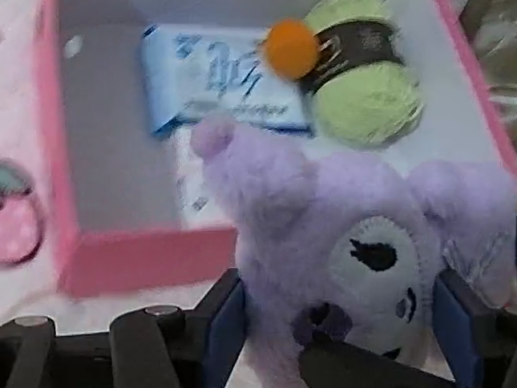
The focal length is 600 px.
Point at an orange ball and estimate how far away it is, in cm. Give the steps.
Location: (292, 47)
Opposite edges: (271, 29), (311, 69)
Size in pixels = √((311 − 271)² + (69 − 29)²) = 57 px
Actual size ≈ 4.2 cm
Distance from the camera = focal length × actual size / size in pixels = 600 × 4.2 / 57 = 44.2 cm
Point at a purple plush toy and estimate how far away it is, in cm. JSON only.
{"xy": [345, 243], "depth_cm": 13.2}
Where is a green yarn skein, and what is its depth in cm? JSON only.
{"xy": [368, 106], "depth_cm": 42.5}
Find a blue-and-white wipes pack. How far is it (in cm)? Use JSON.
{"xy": [199, 73], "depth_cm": 40.8}
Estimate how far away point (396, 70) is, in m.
0.433
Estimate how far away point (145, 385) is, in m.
0.076
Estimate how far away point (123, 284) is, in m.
0.314
